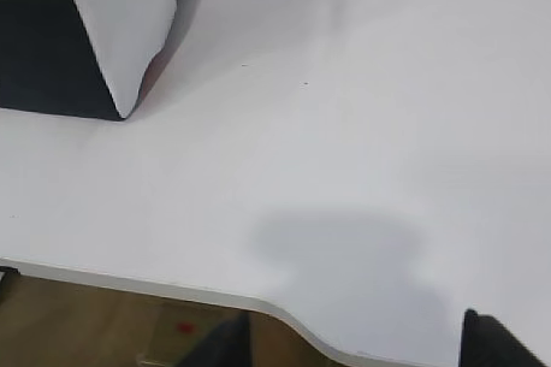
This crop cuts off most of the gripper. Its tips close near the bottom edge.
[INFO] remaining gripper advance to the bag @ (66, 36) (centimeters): 26
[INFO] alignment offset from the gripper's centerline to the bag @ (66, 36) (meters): 0.16 left and 0.03 up
